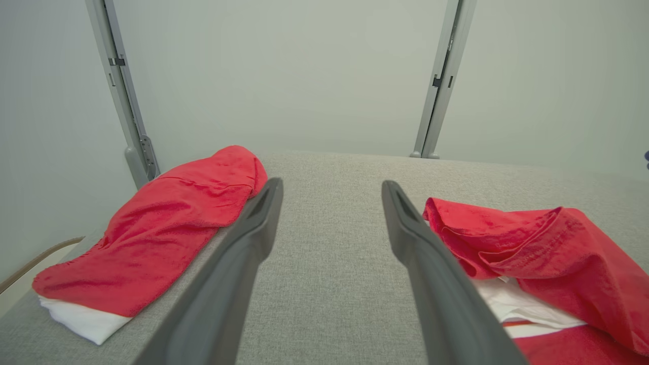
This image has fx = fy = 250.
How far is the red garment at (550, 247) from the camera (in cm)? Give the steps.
Actual size ≈ 8.7 cm
Edge pixels: (530, 293), (569, 208)
Size in pixels = √((569 − 530)² + (293 − 208)²) = 94 px
Distance from the camera = focal length × actual size ÷ size in pixels = 250 × 8.7 ÷ 94 = 23.1 cm
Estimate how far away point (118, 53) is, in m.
0.74
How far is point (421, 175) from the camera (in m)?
0.44
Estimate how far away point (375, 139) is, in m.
0.87
